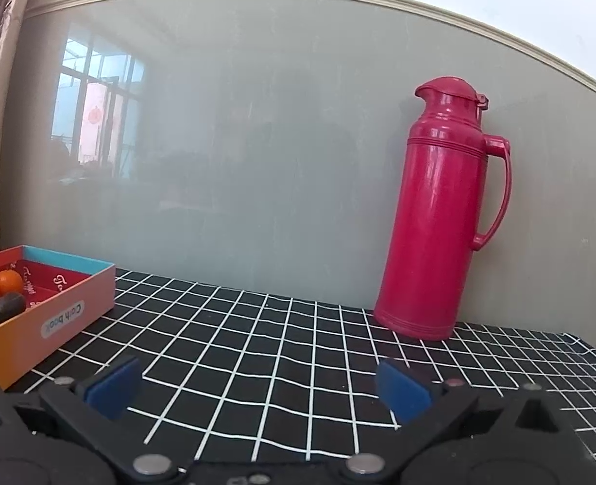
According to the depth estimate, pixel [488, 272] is 23 inches from the camera.
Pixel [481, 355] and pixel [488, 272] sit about 8 inches from each other.
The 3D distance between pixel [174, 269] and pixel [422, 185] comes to 17 inches.
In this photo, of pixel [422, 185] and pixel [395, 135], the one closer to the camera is pixel [422, 185].
